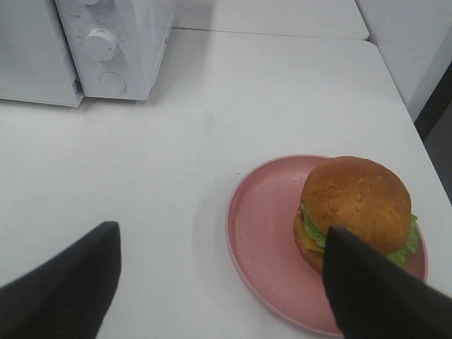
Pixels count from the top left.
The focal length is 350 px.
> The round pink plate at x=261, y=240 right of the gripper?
Yes.
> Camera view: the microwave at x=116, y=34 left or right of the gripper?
Left.
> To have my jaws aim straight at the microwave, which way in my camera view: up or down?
Up.
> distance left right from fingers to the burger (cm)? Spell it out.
Twelve centimetres to the right.
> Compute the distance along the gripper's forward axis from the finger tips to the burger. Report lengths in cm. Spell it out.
Seventeen centimetres.
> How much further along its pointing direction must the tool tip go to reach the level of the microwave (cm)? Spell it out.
Thirty-six centimetres.
